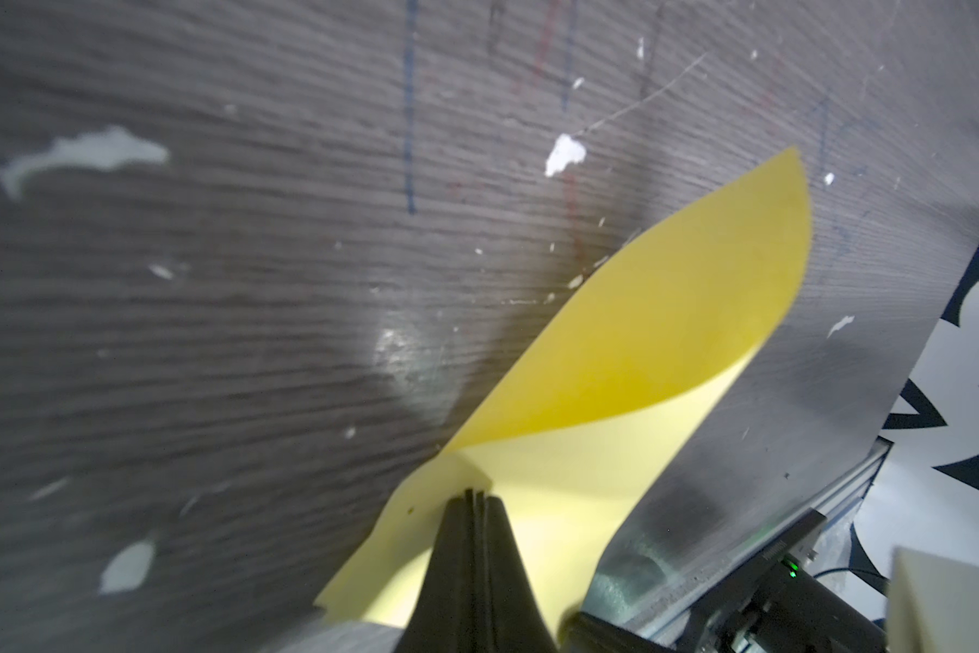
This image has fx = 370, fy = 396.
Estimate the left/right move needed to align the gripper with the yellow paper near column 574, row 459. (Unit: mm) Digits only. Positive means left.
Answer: -32
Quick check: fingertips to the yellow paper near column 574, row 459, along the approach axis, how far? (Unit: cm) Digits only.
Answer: 1.3
